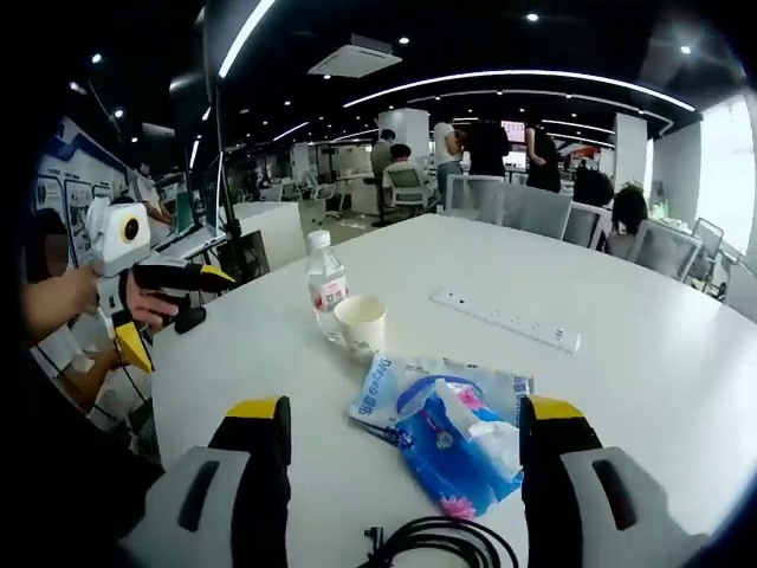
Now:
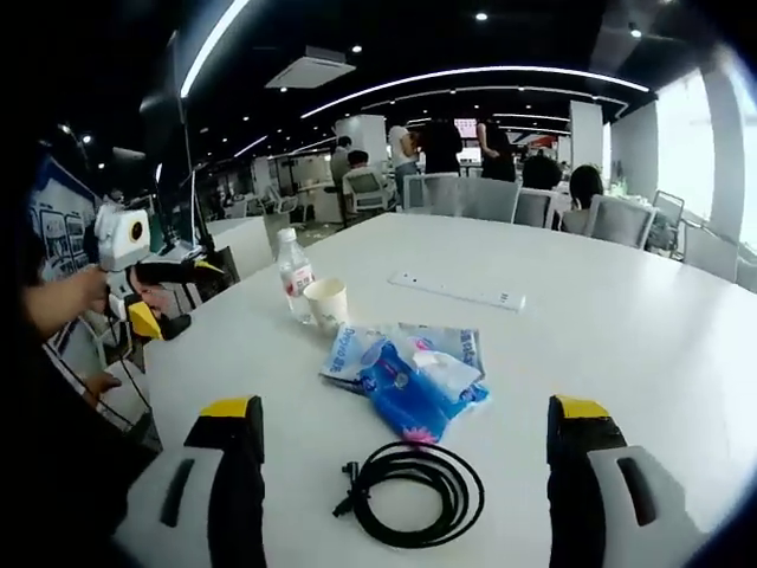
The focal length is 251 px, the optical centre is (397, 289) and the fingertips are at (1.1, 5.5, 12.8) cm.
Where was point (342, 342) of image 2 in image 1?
[375, 376]
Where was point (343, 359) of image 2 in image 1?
[375, 398]
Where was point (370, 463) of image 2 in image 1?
[399, 533]
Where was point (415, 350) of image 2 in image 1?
[466, 409]
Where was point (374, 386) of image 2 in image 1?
[411, 442]
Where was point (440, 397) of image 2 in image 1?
[492, 472]
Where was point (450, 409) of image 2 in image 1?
[501, 488]
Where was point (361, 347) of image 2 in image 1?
[397, 383]
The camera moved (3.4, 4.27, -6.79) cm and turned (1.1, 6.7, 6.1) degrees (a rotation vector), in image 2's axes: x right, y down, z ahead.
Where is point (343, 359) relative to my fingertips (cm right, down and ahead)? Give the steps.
Match in image 1: (375, 398)
Lens distortion: too large to triangulate
Depth by eye: about 35.4 cm
Right of the camera: about -7.9 cm
Down from the camera: about 10.3 cm
From the fingertips = (right, down, depth) - fingertips = (-7.9, 10.3, 35.4) - (1.1, 5.5, 12.8) = (-9.0, 4.8, 22.6) cm
Between the fingers? no
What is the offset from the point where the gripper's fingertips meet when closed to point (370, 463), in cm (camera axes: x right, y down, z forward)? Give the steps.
Match in image 1: (399, 533)
Lens distortion: too large to triangulate
Depth by eye: about 20.5 cm
Right of the camera: about -2.6 cm
Down from the camera: about 17.3 cm
From the fingertips = (right, down, depth) - fingertips = (-2.6, 17.3, 20.5) - (1.1, 5.5, 12.8) = (-3.7, 11.8, 7.7) cm
Between the fingers? no
